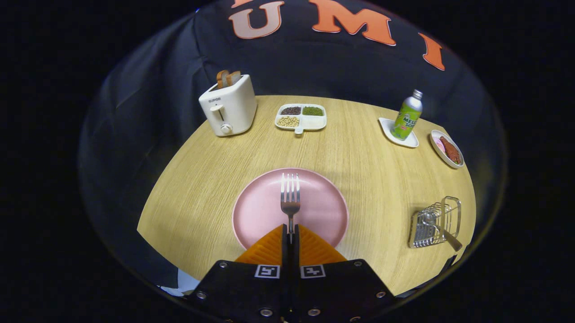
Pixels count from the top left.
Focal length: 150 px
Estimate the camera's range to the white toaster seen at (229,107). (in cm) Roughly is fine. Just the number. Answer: 34
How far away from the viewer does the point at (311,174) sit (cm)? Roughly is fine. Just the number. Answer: 29
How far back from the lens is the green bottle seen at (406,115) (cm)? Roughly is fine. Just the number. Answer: 29
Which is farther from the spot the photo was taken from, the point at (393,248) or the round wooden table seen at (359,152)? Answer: round wooden table seen at (359,152)
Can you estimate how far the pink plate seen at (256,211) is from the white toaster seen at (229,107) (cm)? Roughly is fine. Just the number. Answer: 30
